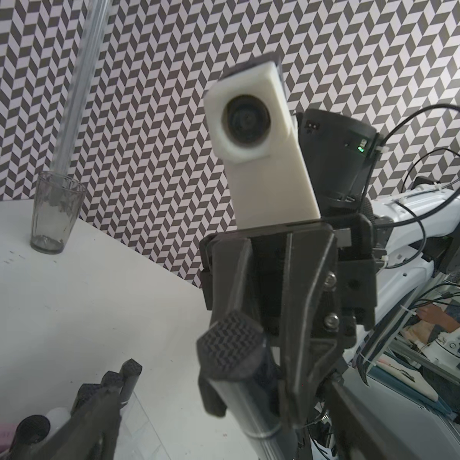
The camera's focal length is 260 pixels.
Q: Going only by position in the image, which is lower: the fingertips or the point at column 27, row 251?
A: the fingertips
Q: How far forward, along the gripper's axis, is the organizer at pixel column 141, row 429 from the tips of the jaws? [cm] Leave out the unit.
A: 12.7
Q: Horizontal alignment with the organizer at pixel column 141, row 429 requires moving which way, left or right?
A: left
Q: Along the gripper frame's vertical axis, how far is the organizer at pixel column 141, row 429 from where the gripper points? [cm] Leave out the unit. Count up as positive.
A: -24.5
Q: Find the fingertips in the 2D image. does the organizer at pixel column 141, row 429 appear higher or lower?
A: lower
